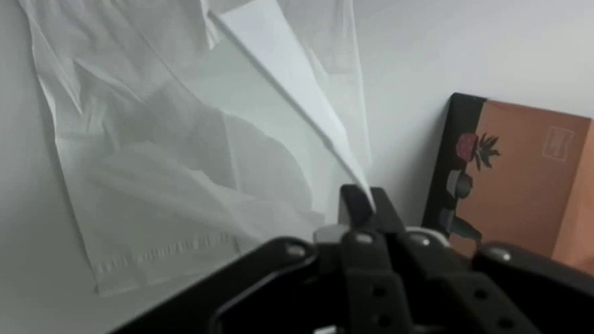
Input: Estimate depth: pixel (x=138, y=261).
Output: Along the camera's viewing axis, pixel (x=138, y=261) is 12.8 inches out.
Input: Determine the distance from pixel (x=138, y=261) to pixel (x=192, y=120).
Output: The distance from pixel (x=138, y=261) to pixel (x=192, y=120) is 4.0 inches.
Input: Give me the depth of pixel (x=158, y=93).
Output: From where the picture was taken, pixel (x=158, y=93) is about 11.9 inches away.
Input: how far away is pixel (x=60, y=314) from the camera in this shot
Output: In camera coordinates, pixel (x=60, y=314) has a depth of 12.6 inches.
Input: Say whether pixel (x=406, y=14) is located less than 6 inches from the camera that shot this. Yes or no?
Output: No
Input: is pixel (x=489, y=79) further away than 25 inches from cam
Yes or no?
Output: No
Input: Is the gap between the camera and pixel (x=269, y=202) smaller than 7 inches? Yes or no?
Output: No
